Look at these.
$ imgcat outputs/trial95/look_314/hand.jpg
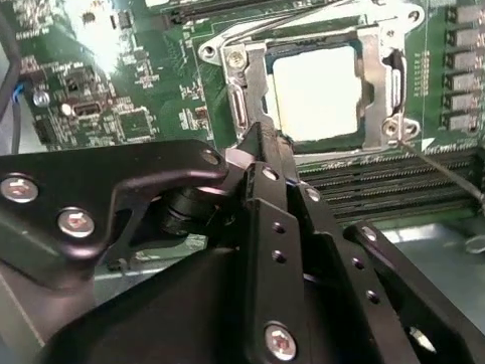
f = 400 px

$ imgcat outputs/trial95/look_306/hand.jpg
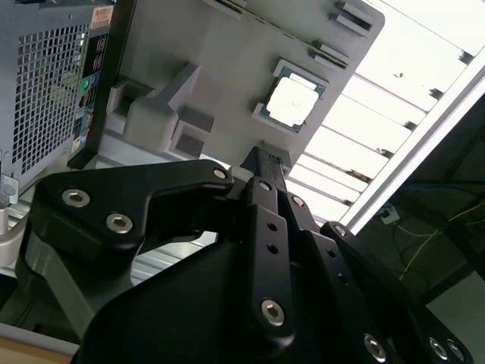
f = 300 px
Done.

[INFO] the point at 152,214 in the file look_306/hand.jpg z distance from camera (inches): 3.6
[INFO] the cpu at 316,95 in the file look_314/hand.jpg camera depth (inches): 7.5
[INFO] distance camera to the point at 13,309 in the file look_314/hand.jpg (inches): 2.5
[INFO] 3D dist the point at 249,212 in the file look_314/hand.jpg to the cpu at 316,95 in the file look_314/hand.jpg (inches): 4.3
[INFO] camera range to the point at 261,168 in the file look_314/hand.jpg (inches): 4.9
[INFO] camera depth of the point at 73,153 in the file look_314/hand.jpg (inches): 3.4
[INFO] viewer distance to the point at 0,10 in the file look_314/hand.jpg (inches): 6.9
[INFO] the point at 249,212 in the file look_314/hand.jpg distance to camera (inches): 3.8
